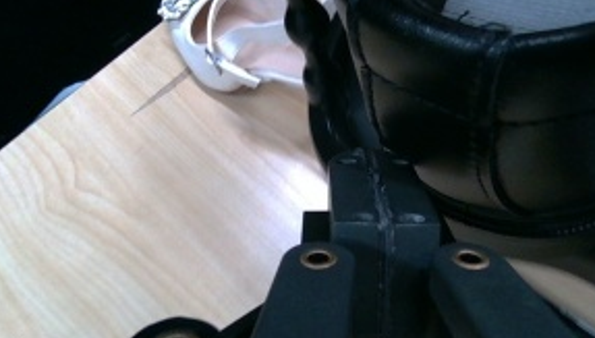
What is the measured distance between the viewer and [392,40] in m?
0.085

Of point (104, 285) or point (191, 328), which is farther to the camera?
point (104, 285)

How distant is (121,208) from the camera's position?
0.326m

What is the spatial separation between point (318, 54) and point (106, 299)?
215 millimetres

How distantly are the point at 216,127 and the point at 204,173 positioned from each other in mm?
39

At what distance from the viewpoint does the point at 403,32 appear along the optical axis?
0.082m

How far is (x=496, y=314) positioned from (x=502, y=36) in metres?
0.044

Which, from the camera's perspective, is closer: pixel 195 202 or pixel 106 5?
pixel 195 202

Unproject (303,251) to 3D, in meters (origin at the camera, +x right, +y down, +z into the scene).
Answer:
(0.001, 0.014, 0.075)

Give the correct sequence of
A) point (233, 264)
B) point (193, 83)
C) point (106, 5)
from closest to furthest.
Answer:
point (233, 264), point (193, 83), point (106, 5)

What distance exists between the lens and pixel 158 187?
12.88 inches

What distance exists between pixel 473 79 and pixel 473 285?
0.036m

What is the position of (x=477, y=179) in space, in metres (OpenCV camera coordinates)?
(0.042, 0.002, 0.103)

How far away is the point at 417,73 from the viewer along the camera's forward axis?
87 mm

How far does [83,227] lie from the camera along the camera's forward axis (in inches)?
12.81

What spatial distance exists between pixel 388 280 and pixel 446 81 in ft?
0.126

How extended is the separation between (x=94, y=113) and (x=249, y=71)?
16.5 cm

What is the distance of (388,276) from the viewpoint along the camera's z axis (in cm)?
8.1

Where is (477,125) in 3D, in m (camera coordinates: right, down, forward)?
(0.036, -0.009, 0.088)

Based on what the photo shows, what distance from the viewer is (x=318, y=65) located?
174 millimetres

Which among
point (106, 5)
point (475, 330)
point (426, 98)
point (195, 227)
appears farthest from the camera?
point (106, 5)

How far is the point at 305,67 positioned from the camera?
0.586 feet

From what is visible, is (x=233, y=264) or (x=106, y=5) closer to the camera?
(x=233, y=264)
